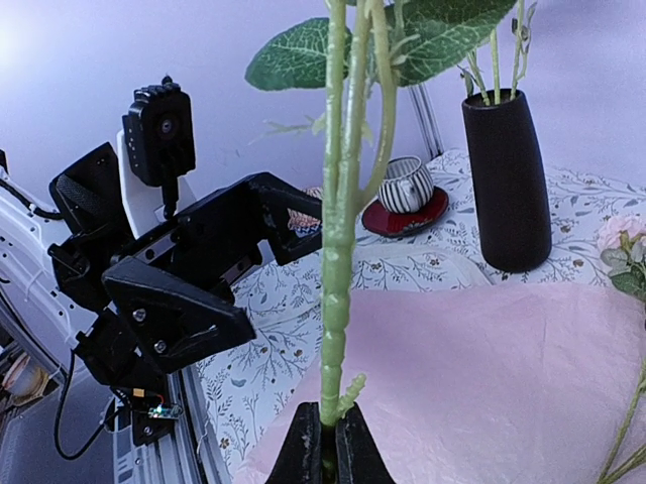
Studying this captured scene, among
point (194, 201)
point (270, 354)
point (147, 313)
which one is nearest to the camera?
point (147, 313)

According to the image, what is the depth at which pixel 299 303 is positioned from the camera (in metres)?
0.512

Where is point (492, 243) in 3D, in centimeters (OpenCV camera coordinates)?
(20.5, 0.4, 38.8)

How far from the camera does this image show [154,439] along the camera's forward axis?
0.365 meters

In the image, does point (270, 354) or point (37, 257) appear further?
point (270, 354)

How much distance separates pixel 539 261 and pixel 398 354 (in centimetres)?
20.8

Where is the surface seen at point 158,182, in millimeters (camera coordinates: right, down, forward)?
(-92, -32, 175)

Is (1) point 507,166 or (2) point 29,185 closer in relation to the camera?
(1) point 507,166

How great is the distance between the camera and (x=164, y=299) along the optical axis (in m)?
0.139

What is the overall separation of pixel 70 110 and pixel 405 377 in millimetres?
662

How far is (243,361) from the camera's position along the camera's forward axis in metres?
0.447

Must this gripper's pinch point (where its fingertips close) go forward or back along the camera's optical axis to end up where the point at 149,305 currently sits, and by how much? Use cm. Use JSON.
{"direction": "forward", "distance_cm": 6.0}

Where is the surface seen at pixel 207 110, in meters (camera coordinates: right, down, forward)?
(-0.215, -0.238, 0.575)

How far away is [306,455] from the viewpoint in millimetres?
65

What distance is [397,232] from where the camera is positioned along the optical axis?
54.9 centimetres

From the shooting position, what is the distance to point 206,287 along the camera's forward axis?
0.696 ft

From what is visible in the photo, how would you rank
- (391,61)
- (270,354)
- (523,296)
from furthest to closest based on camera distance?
(270,354)
(523,296)
(391,61)

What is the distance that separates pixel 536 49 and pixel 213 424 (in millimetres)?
734

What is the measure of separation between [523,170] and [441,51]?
305 mm

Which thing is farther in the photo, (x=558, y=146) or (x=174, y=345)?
(x=558, y=146)

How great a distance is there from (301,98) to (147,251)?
54.8cm

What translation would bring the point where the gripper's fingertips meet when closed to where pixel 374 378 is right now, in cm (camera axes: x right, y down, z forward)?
(5.3, 9.8, 25.6)

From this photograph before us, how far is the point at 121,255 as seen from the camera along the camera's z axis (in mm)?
177

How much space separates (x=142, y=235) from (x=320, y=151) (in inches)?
21.78

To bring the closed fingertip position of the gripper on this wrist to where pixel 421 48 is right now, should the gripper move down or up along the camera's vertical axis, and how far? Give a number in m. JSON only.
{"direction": "up", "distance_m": 0.097}

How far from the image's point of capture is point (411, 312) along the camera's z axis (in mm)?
410

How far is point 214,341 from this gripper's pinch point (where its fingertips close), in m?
0.070
